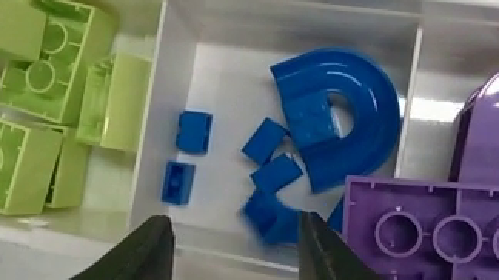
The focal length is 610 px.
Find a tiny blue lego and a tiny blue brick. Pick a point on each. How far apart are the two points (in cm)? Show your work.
Tiny blue lego: at (281, 171), depth ≈ 21.8 cm
Tiny blue brick: at (179, 176), depth ≈ 23.5 cm
Difference across the image ≈ 3.8 cm
Depth difference = 23.5 - 21.8 = 1.7 cm
Total distance = √(difference across the image² + depth difference²) = √(3.8² + 1.7²) = 4.2 cm
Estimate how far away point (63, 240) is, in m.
0.19
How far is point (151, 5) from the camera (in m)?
0.22
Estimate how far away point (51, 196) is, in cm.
23.3
